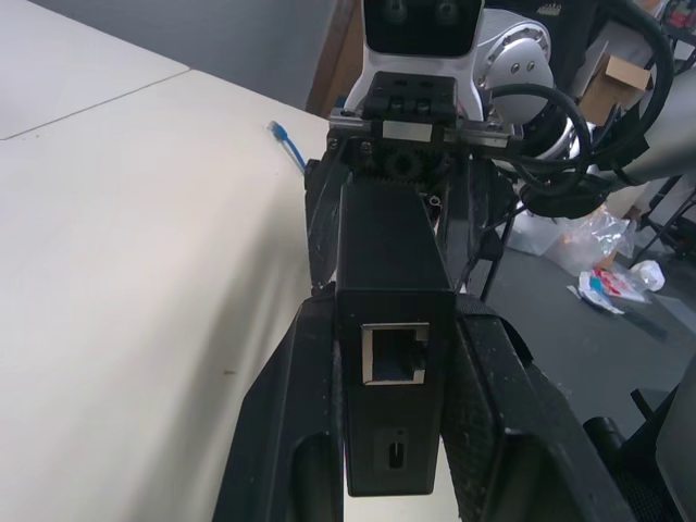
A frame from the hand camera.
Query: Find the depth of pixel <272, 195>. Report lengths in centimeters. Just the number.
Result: 40.0
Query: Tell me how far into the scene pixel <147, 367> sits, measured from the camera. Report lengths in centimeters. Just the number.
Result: 20.8
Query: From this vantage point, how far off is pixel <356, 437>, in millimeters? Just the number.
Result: 85
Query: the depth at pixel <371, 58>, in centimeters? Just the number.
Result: 16.2
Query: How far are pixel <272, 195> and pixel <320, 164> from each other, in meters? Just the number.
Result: 0.235
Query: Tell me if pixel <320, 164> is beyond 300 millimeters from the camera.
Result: No.
